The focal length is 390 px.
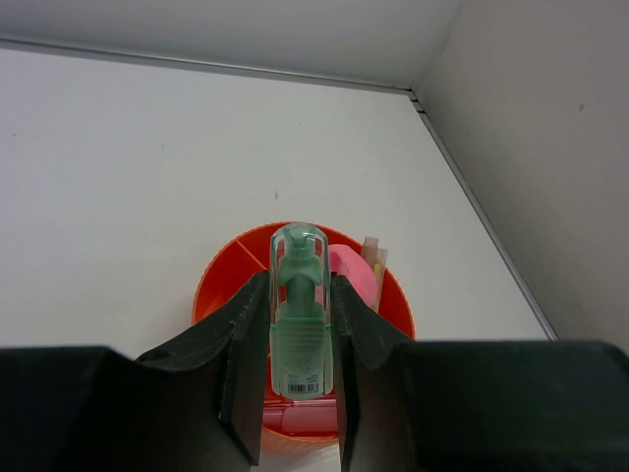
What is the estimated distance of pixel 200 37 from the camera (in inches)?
21.20

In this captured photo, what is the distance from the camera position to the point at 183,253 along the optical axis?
0.350m

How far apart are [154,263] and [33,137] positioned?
184 mm

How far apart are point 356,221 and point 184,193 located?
0.188 meters

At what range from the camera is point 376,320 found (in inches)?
3.84

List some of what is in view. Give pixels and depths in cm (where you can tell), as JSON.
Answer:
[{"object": "green stubby marker", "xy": [298, 334], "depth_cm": 13.4}, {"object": "thin pale stick", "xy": [372, 256]}, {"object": "pink cap", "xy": [350, 271]}]

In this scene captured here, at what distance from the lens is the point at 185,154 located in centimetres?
41.8

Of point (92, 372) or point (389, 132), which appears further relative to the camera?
point (389, 132)

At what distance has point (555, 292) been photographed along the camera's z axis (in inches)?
18.97

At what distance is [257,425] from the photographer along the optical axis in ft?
0.363

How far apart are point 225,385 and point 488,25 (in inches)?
25.92

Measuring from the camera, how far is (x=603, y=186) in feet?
1.407

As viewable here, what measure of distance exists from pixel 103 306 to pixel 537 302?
19.75 inches

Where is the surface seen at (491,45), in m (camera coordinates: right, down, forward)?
(0.256, -0.282, 0.563)

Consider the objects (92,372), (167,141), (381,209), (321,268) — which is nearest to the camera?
(92,372)

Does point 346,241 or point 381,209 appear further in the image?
point 381,209

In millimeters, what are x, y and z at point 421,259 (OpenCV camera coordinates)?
(117, 26, 437)

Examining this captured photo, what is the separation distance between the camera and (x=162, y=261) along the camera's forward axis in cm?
33.9
